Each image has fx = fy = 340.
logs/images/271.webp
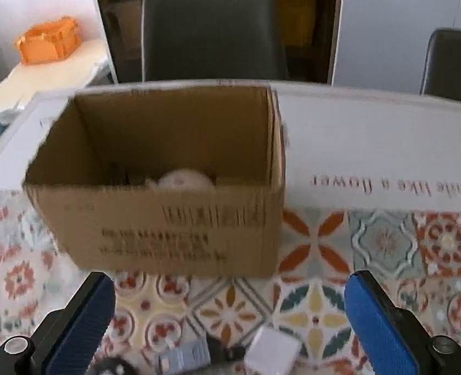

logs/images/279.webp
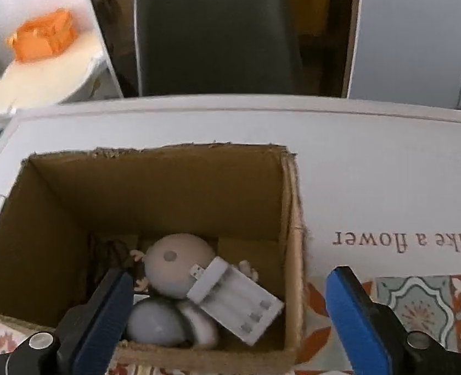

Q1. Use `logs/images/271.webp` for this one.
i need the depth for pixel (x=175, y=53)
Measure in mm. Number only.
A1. 877

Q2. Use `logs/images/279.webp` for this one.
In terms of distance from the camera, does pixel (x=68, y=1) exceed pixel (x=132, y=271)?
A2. yep

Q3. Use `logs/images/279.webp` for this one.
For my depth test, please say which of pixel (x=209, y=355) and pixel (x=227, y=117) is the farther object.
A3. pixel (x=227, y=117)

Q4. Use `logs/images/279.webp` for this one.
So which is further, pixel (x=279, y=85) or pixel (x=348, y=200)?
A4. pixel (x=279, y=85)

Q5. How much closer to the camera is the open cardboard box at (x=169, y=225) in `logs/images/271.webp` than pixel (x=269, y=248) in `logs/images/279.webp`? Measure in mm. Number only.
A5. 68

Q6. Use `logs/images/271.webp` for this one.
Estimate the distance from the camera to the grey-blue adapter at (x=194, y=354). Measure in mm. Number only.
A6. 265

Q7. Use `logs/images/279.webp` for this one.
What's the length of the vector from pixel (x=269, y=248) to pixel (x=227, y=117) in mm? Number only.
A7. 232

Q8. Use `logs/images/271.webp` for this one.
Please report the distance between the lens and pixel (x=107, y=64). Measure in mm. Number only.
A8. 1276

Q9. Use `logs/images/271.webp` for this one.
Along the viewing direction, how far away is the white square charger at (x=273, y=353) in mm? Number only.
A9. 279

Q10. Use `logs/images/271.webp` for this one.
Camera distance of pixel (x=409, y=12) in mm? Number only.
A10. 827

